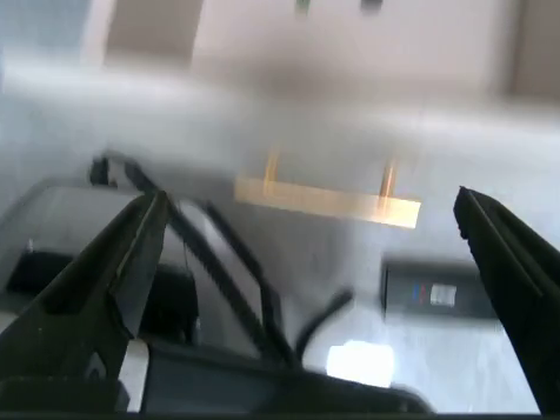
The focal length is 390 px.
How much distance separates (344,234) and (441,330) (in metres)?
0.223

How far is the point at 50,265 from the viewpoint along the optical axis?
22.33 inches

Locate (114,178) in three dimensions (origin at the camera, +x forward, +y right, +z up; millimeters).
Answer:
(589, -252, 49)

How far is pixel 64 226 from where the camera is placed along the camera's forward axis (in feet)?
1.897

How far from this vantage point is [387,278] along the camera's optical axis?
2.082 ft

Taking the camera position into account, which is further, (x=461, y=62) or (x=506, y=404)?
(x=506, y=404)

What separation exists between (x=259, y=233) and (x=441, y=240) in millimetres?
320

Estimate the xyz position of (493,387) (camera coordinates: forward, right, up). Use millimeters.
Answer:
(610, 344, -286)

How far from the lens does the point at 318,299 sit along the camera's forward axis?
27.31 inches

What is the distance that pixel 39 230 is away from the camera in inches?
23.04

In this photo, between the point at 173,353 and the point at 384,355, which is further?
the point at 384,355

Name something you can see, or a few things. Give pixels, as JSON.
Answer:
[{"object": "brass handle", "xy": [330, 200]}]

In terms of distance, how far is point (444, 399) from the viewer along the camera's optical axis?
24.59 inches

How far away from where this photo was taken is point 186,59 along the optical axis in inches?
15.63

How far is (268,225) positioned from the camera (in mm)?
711

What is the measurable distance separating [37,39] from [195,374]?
0.924m

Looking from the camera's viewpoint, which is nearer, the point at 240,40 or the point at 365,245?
the point at 240,40

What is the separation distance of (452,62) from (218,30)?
0.242m
